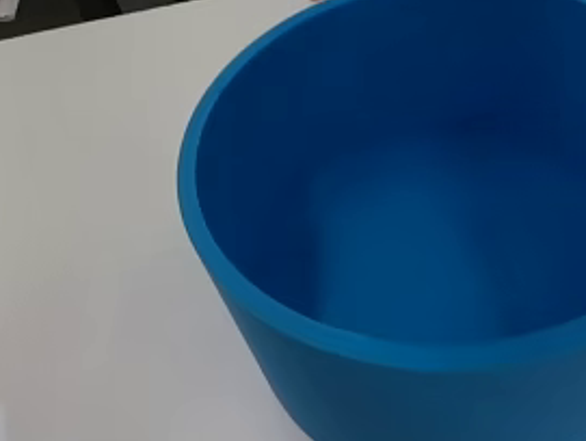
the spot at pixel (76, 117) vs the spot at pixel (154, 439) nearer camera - the spot at pixel (154, 439)
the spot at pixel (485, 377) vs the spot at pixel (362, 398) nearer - the spot at pixel (485, 377)
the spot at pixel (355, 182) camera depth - 313mm
